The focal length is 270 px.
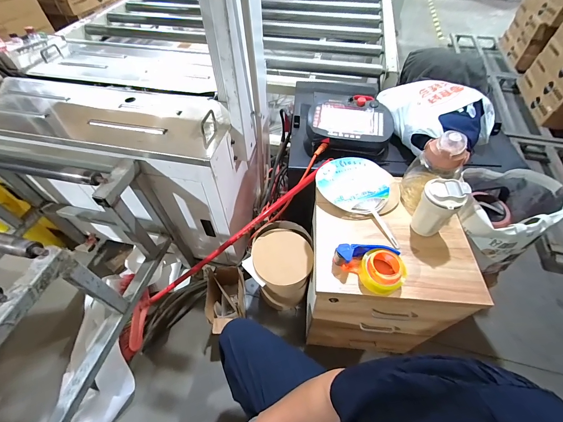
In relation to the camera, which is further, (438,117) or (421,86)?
(421,86)

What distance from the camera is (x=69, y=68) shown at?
3.469 feet

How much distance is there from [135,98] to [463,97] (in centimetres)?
107.8

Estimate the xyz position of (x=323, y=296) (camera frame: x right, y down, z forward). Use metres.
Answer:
(0.105, 0.213, 0.663)

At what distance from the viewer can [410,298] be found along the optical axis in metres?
0.626

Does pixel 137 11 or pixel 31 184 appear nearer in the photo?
pixel 31 184

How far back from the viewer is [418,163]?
2.416 ft

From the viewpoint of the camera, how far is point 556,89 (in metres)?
1.669

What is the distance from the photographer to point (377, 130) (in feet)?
2.842

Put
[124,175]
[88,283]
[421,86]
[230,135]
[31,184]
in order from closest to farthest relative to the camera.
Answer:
[88,283] < [124,175] < [230,135] < [421,86] < [31,184]

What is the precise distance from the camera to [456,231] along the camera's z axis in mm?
727

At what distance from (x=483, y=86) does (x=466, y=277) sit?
0.739 m

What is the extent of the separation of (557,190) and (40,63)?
187.7cm

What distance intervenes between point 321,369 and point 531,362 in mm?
1027

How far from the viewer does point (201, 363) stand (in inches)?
40.06

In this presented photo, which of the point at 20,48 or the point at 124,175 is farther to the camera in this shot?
the point at 20,48

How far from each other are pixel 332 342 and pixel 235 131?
0.815 metres

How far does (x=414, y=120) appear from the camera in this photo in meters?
0.855

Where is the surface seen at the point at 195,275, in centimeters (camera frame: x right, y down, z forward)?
(-40.4, 30.2, 124.7)

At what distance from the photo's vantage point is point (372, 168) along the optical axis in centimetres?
84.4

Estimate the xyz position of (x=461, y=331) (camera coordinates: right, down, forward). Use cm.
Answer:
(80.1, 53.7, 120.0)

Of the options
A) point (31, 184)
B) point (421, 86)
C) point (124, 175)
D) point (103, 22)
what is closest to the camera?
point (124, 175)

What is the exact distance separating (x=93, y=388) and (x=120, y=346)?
0.143 metres
